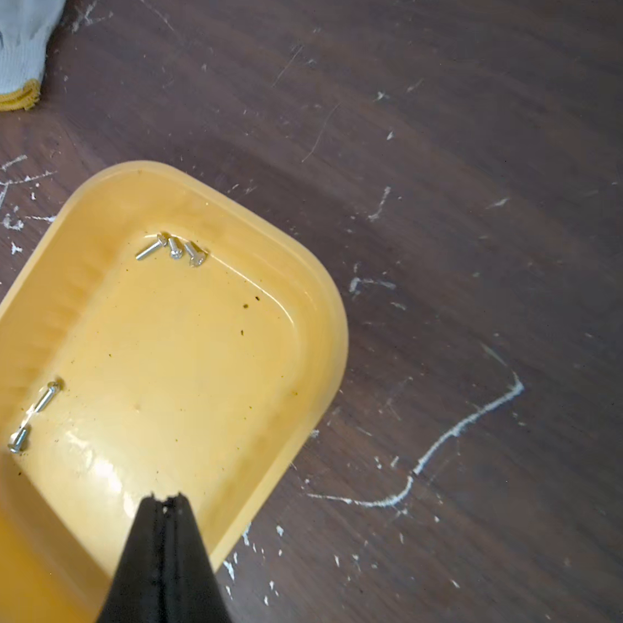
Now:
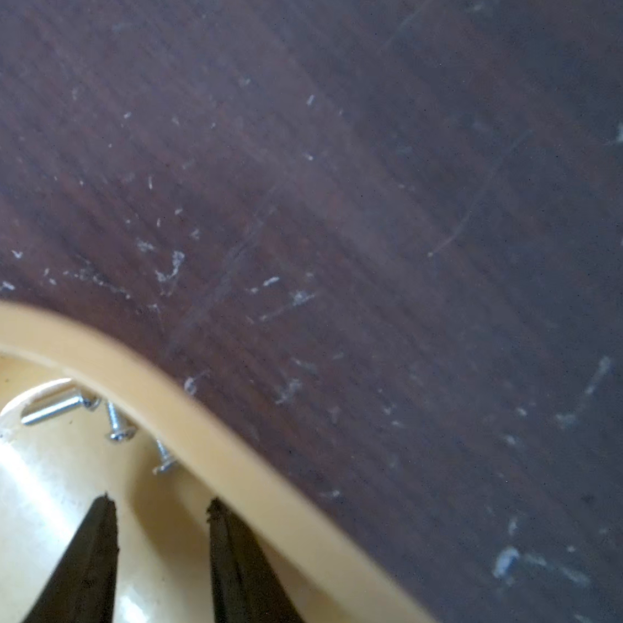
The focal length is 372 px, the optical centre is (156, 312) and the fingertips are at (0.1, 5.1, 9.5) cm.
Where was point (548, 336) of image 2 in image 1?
[360, 184]
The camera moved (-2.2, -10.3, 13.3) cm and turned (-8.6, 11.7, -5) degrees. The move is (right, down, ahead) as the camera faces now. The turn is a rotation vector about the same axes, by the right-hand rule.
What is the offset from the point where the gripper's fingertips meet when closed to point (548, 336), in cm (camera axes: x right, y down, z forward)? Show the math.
Match in image 1: (360, 184)
Lens distortion: small
Without the rotation = (360, 184) rotated by (8.6, -11.7, 5) degrees = (291, 148)
Parallax in x = 291 − 548 = -257 px
Pixels from centre = 291 − 156 = 135 px
Depth = (focal length × move right − pixels from centre × move ahead) / parallax = (372 × (-2.2) − 135 × 13.3) / (-257) = (-818.4 − 1795.5) / (-257) = -2613.9 / (-257) = 10.2 cm
Right of the camera = (x − centre x) × depth / focal length = (548 − 156) × 10.2 / 372 = 10.7 cm
Down from the camera = (y − centre y) × depth / focal length = (336 − 312) × 10.2 / 372 = 0.7 cm
Offset = (right, down, depth) − fingertips = (10.7, 0.7, 10.2) − (0.1, 5.1, 9.5) = (10.6, -4.4, 0.7) cm
If I closed now, would that point be between the fingertips? no
